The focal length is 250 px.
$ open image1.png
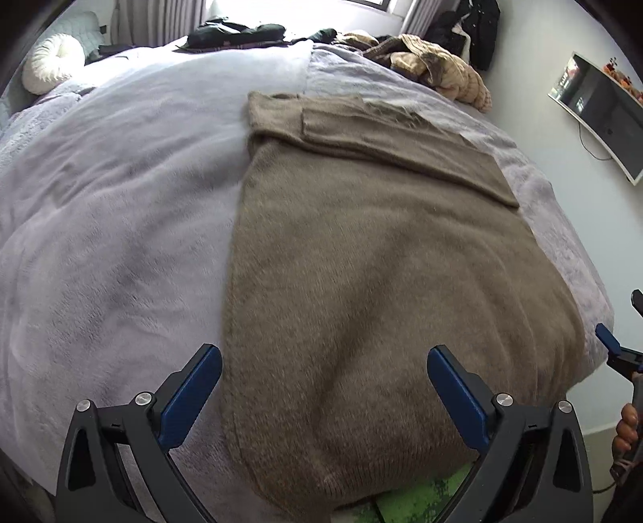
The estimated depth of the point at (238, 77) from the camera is 34.0 centimetres.
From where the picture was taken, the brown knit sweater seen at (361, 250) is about 17.8 centimetres away.
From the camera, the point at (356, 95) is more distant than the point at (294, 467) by 27.7 centimetres.
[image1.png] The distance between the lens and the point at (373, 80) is 49.0 centimetres.
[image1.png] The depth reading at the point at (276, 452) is 9.2 centimetres.
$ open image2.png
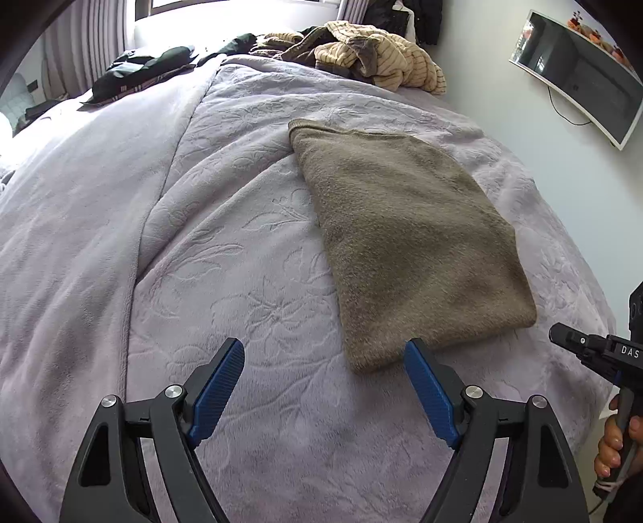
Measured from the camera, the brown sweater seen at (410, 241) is 18.3 centimetres away.
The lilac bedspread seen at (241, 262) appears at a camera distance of 19.6 centimetres.
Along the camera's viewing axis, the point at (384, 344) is 14.9 centimetres out.
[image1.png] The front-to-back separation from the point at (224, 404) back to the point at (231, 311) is 2.7 centimetres.
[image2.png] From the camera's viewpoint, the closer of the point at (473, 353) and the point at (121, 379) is the point at (121, 379).
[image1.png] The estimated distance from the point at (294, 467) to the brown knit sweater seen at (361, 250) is 14.5 centimetres.
